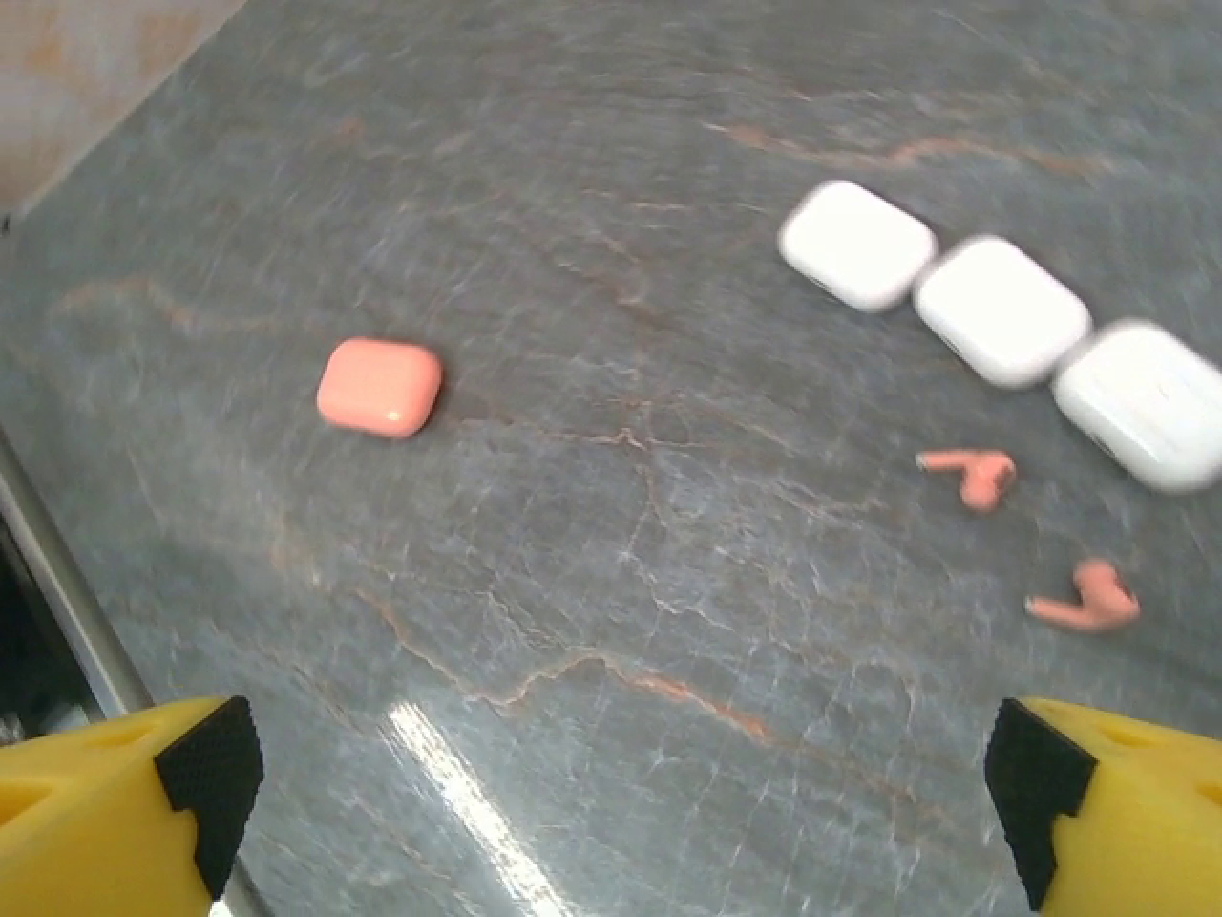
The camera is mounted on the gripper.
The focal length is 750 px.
Is there more horizontal room between the pink earbud at pixel (1110, 606) and the right edge of the photo than between it and the left edge?
=> no
Looking at this photo's reflection in a mirror, which side of the picture is the pink earbud at pixel (1110, 606) on, left or right?
=> left
Taking x to grow rightward, would the offset dx = x_centre - x_object for the white case at pixel (850, 239) be positive or negative?
=> negative
